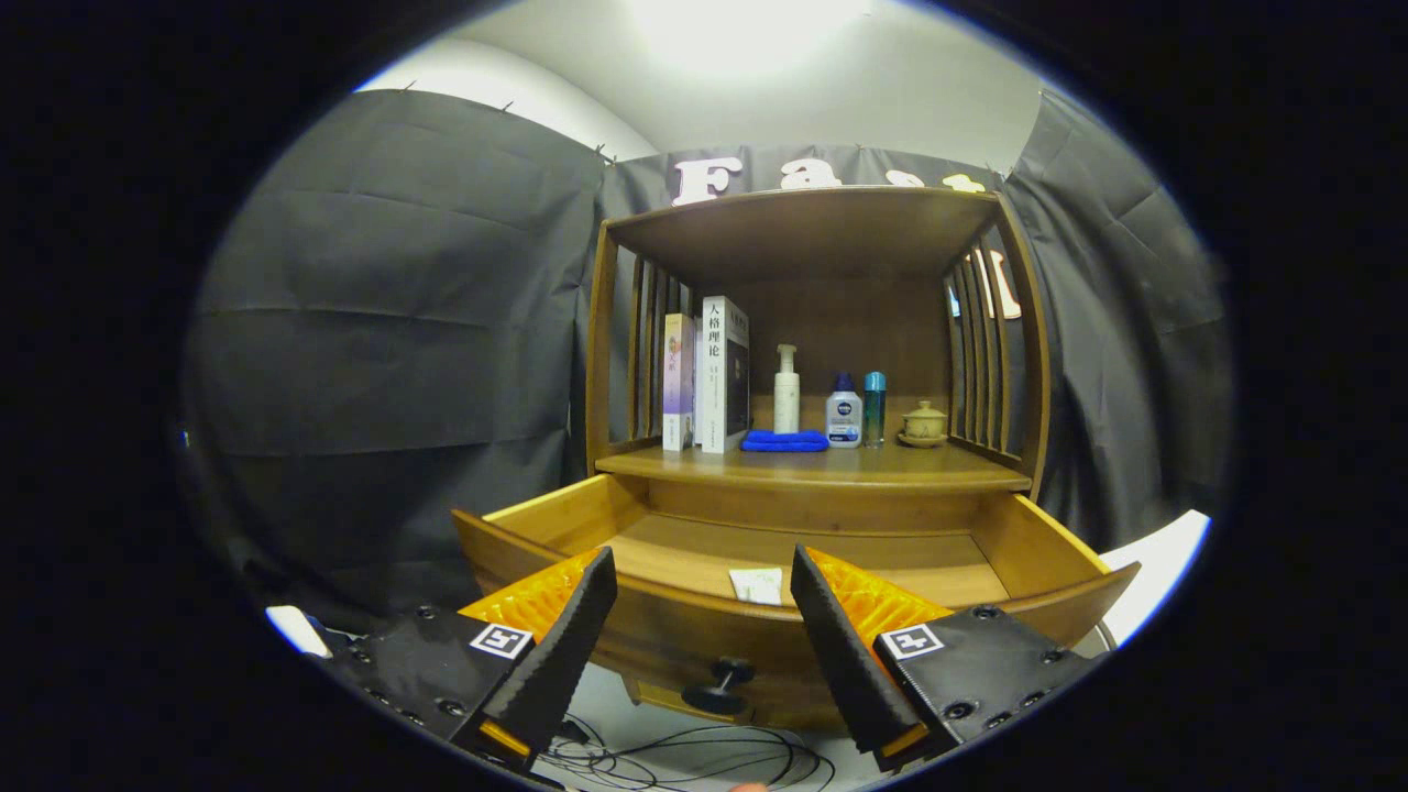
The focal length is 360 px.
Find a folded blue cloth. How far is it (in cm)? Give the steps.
Pixel: (783, 441)
Edges: (743, 441), (828, 441)
Span in pixels = 828 - 743 = 85 px
Actual span ≈ 12.8 cm
Depth = focal length * actual span / span in pixels = 360 * 12.8 / 85 = 54.2 cm
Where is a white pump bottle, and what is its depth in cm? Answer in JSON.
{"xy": [785, 391], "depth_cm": 58.0}
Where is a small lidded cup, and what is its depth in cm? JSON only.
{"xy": [924, 422], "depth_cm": 49.4}
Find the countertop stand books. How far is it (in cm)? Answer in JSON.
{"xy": [710, 376], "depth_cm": 52.0}
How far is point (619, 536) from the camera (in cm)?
42.7
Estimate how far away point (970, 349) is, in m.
0.463
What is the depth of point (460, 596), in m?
0.625
